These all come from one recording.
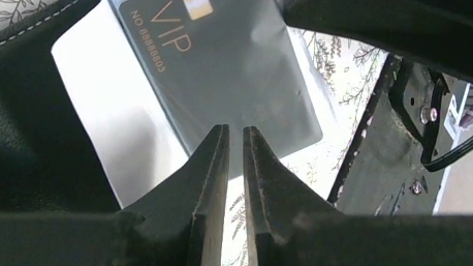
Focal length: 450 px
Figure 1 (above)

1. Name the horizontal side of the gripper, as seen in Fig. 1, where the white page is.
Left
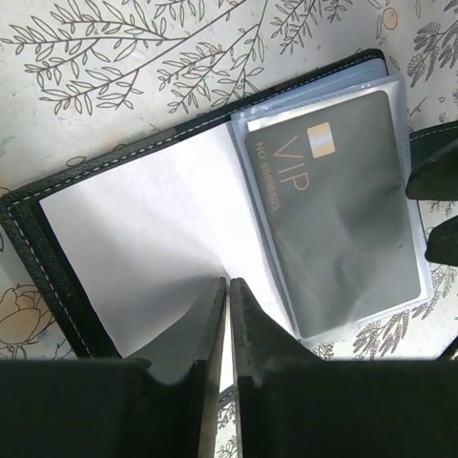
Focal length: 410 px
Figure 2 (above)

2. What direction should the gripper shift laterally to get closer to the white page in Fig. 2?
Left
